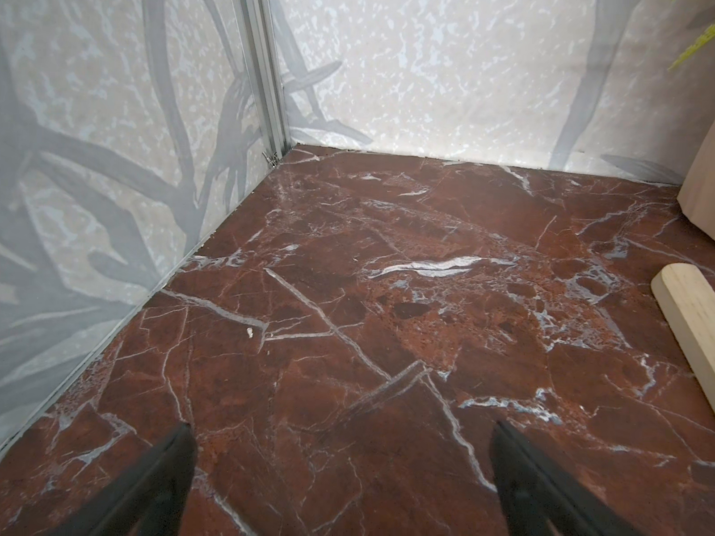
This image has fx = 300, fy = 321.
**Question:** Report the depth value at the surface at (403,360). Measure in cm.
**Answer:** Estimated at 20.4 centimeters.

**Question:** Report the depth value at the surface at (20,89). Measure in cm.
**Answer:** Roughly 19.1 centimeters from the viewpoint.

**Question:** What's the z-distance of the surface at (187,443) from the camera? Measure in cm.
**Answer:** Maybe 8.8 centimeters.

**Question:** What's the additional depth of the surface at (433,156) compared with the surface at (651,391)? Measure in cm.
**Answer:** It's 24.7 centimeters farther away.

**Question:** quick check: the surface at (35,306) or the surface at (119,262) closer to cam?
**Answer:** The surface at (35,306) is closer.

